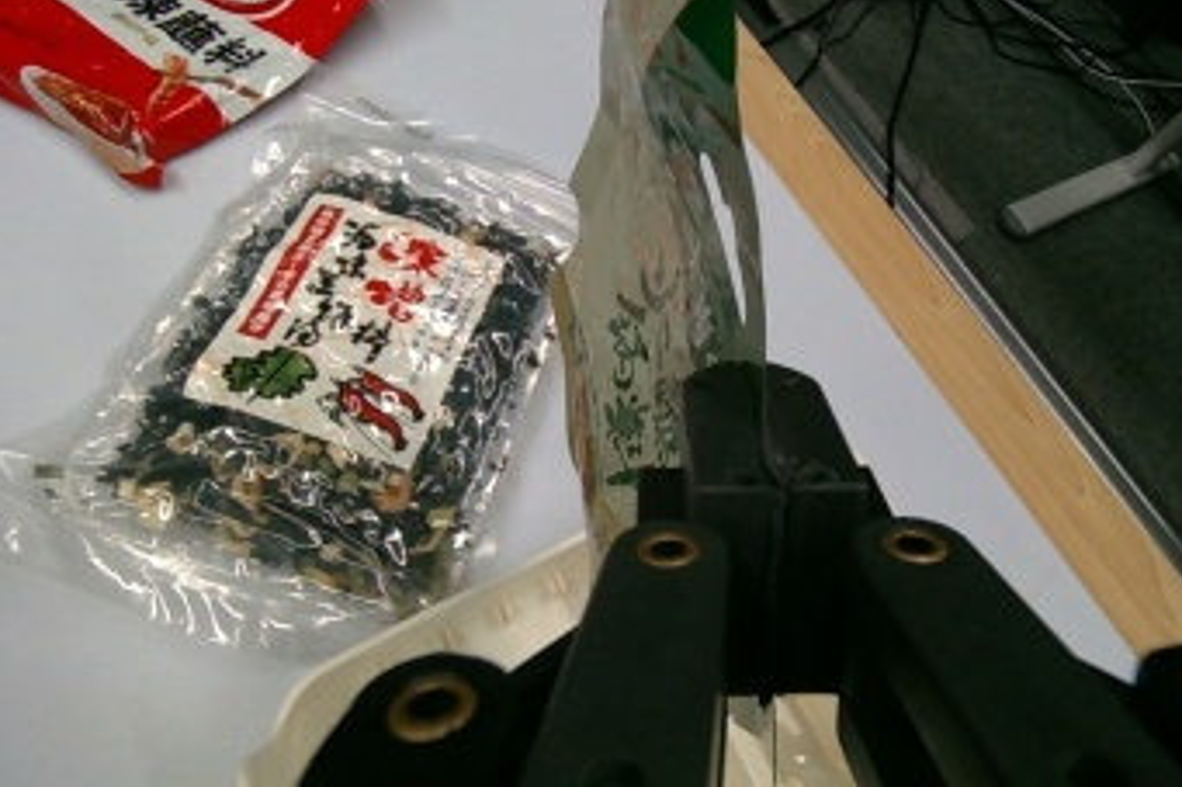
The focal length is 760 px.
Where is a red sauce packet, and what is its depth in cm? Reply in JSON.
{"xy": [140, 46], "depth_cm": 39.2}
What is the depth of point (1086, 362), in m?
1.36
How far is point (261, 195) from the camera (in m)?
0.37
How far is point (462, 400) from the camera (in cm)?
34.4
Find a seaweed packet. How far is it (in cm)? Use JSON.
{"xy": [268, 487], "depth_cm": 30.8}
